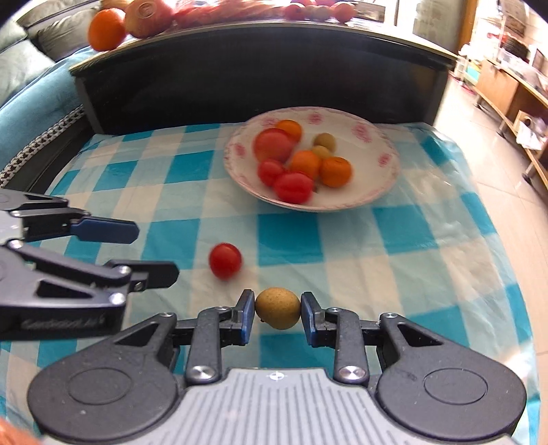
[request] Estimate how far from the lens point (x=446, y=220) is.
(A) 2 inches (B) 4 inches (C) 8 inches
[reply] C
[request] From the camera's viewpoint, is the small brown fruit at (x=278, y=308) closer in than the red cherry tomato at (x=224, y=261)?
(A) Yes (B) No
[reply] A
[request] Which is closer: point (x=310, y=173), point (x=334, y=287)?
(A) point (x=334, y=287) (B) point (x=310, y=173)
[reply] A
[request] Guess how far the white floral plate at (x=383, y=170) is from the lens.
(A) 9 inches (B) 88 inches (C) 19 inches (D) 41 inches
[reply] A
[request] Which is further into the scene, point (x=322, y=71) or point (x=274, y=216)?
(A) point (x=322, y=71) (B) point (x=274, y=216)
[reply] A
[request] please estimate depth for point (x=258, y=20)
(A) 5 inches (B) 9 inches
[reply] B
[request] How far apart are the white floral plate at (x=383, y=170) and the red cherry tomato at (x=224, y=261) in real space, point to point?
(A) 7 inches (B) 12 inches
[reply] A
